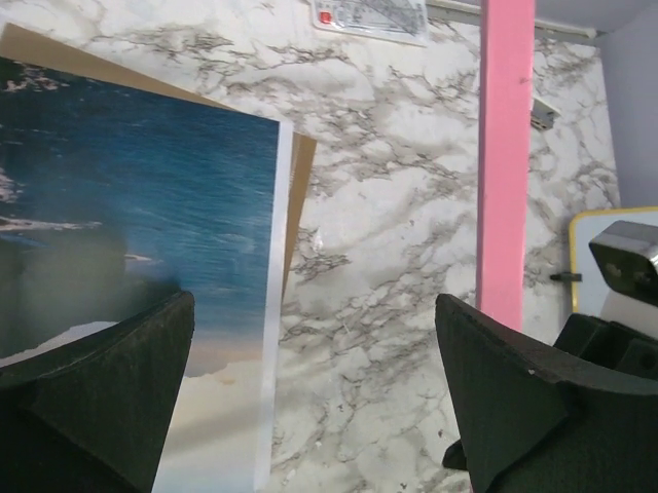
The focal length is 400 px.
In camera coordinates, the spot at (378, 24) has a depth of 0.520 m.
The depth at the spot at (34, 359) is 0.085 m.
The nearer to the camera, of the spot at (287, 448) and the spot at (460, 50), is the spot at (287, 448).
Comparing the spot at (329, 455) with the spot at (590, 346), the nearer to the camera is the spot at (590, 346).
In this image, the depth of the spot at (504, 80) is roughly 0.179 m.
The vector from the spot at (504, 80) to the spot at (590, 346) has a length of 0.151 m.
